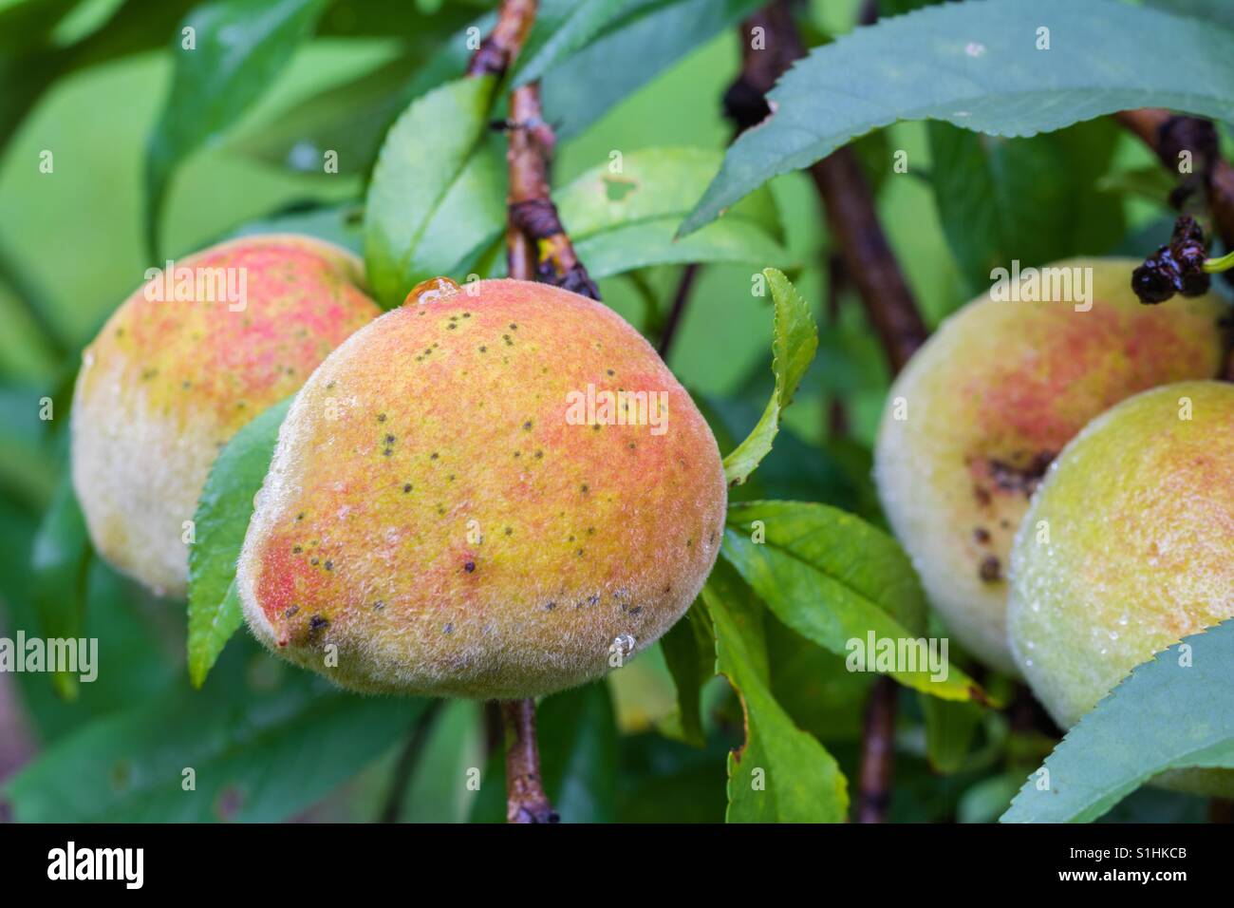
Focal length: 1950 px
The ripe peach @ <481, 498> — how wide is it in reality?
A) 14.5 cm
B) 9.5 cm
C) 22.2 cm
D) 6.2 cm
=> D
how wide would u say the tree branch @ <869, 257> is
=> 1.0 cm.
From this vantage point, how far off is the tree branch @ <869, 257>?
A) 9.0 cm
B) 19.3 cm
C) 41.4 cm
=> C
